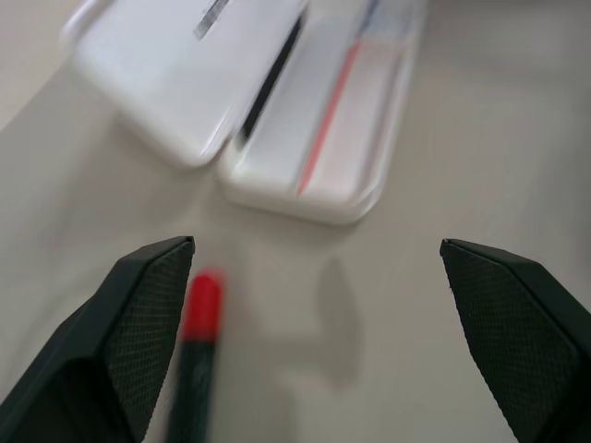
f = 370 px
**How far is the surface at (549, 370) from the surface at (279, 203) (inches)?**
5.7

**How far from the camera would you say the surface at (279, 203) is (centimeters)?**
19.2

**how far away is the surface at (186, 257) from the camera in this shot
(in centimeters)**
9.6

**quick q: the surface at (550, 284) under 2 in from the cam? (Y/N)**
N

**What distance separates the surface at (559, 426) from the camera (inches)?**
2.4

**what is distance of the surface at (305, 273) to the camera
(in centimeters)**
17.2

